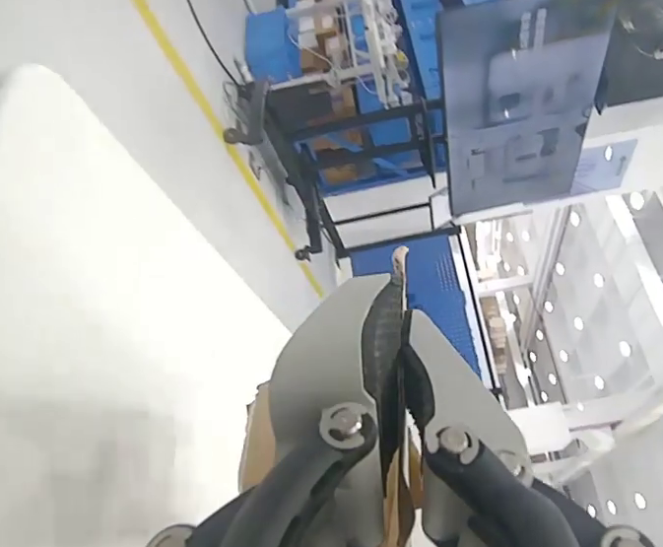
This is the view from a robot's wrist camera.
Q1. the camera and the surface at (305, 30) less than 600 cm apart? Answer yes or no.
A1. Yes

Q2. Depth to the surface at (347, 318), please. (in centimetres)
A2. About 11.2 cm.

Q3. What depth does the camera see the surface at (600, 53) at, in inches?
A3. Around 81.1 in.

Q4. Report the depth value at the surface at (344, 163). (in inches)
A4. Close to 119.4 in.

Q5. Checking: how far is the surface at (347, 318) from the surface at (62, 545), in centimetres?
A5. I get 17.3 cm.

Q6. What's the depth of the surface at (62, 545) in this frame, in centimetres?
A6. Close to 19.5 cm.

